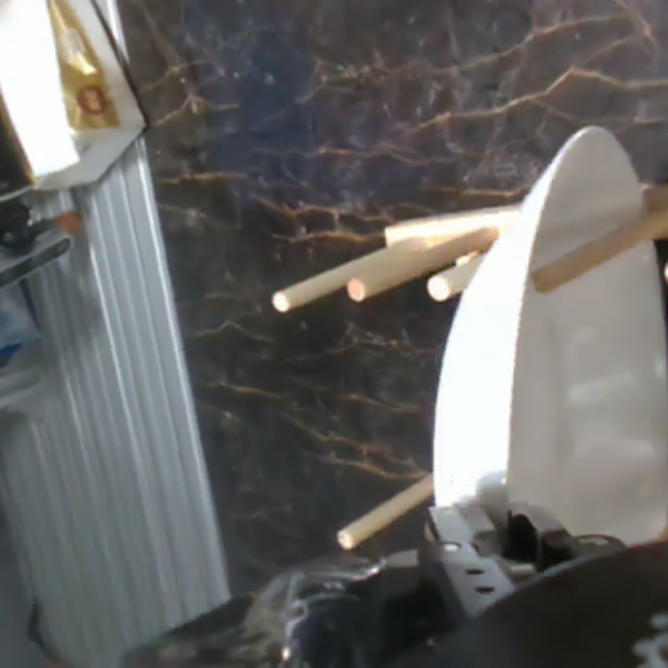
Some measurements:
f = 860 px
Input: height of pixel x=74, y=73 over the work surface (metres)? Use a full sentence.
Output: Pixel x=74, y=73 is 0.051 metres above the work surface.
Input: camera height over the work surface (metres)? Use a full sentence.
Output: The camera is 0.337 metres above the work surface.
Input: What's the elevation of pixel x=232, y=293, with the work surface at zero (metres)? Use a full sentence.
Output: Pixel x=232, y=293 is 0.000 metres above the work surface.
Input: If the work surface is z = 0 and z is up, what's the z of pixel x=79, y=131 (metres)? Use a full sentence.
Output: Measured up from the work surface, pixel x=79, y=131 is at 0.062 metres.
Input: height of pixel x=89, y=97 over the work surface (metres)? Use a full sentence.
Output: Measured up from the work surface, pixel x=89, y=97 is at 0.049 metres.
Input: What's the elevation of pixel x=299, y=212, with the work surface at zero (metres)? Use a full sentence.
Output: Measured up from the work surface, pixel x=299, y=212 is at 0.000 metres.
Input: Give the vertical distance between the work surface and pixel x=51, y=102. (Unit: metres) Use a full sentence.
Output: Relative to the work surface, the height of pixel x=51, y=102 is 0.065 metres.
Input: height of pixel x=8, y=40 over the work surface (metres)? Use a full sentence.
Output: Relative to the work surface, the height of pixel x=8, y=40 is 0.067 metres.
